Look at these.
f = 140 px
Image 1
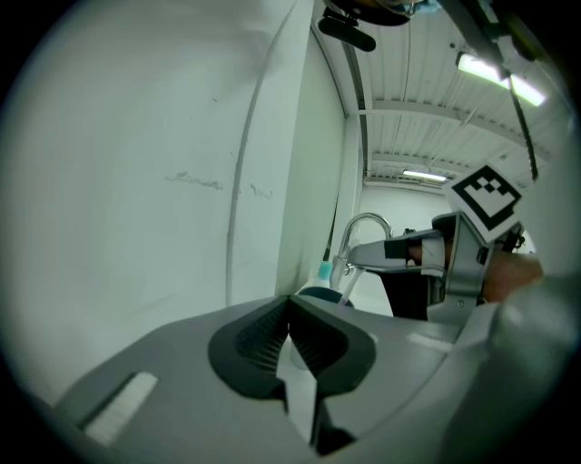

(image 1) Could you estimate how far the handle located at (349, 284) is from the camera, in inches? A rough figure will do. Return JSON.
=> {"answer_in": 6}
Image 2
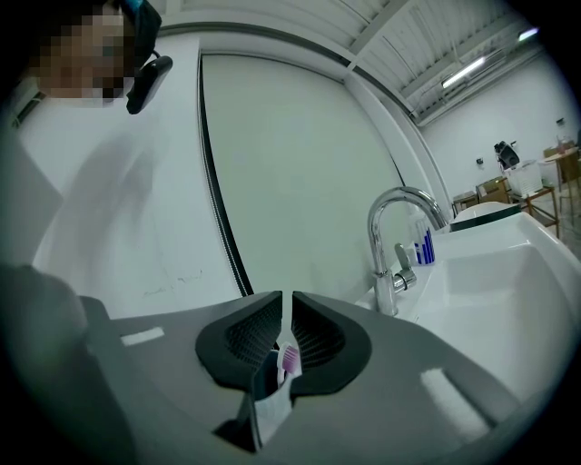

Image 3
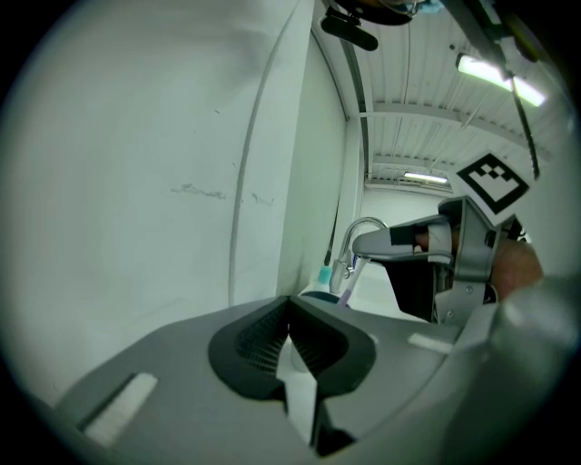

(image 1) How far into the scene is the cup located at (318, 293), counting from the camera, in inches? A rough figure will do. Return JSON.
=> {"answer_in": 8}
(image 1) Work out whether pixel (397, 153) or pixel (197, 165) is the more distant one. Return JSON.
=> {"answer": "pixel (397, 153)"}
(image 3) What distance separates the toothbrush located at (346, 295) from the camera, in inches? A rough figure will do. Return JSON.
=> {"answer_in": 6}
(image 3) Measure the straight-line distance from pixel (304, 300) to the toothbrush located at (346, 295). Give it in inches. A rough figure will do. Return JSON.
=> {"answer_in": 3}
